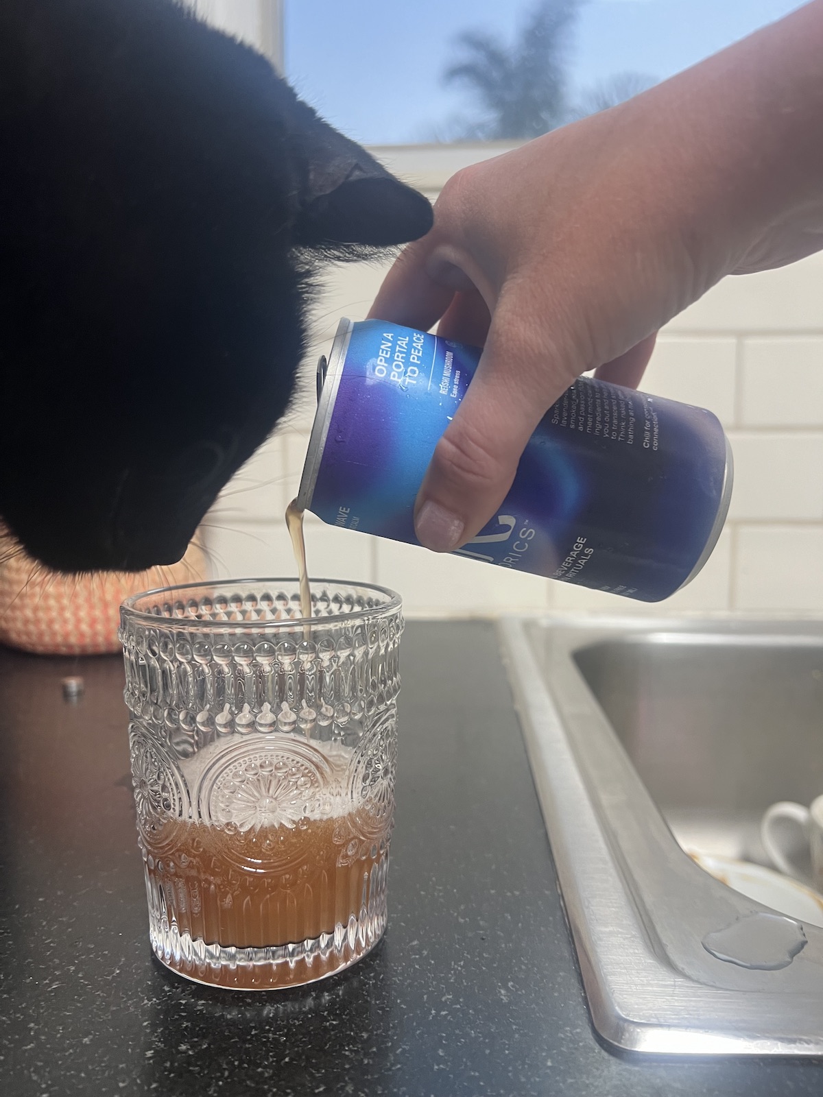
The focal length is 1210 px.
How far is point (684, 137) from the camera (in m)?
0.314
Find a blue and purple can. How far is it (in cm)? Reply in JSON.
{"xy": [564, 485], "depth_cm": 35.4}
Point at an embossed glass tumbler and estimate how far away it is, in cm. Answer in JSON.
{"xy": [263, 773], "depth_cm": 32.0}
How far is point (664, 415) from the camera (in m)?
0.373
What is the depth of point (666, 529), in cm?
36.6
